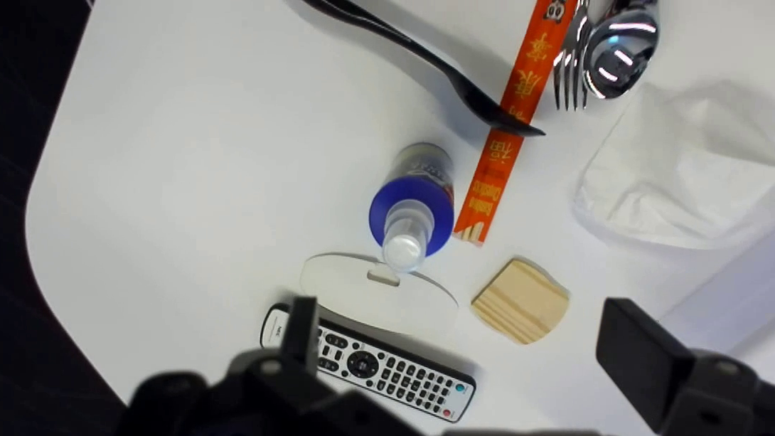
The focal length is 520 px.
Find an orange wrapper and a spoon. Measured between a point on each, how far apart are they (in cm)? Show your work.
Orange wrapper: pixel (530, 57), depth ≈ 39.6 cm
Spoon: pixel (622, 43), depth ≈ 36.1 cm
Difference in the image plane ≈ 5.2 cm
Depth difference = 39.6 - 36.1 = 3.5 cm
Straight-line distance = √(difference in the image plane² + depth difference²) = √(5.2² + 3.5²) = 6.3 cm
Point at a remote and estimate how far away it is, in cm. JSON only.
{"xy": [357, 358], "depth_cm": 49.2}
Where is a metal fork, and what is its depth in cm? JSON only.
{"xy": [569, 65], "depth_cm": 38.8}
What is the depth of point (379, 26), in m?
0.390
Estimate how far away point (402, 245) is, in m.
0.291
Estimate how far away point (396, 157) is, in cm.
43.9
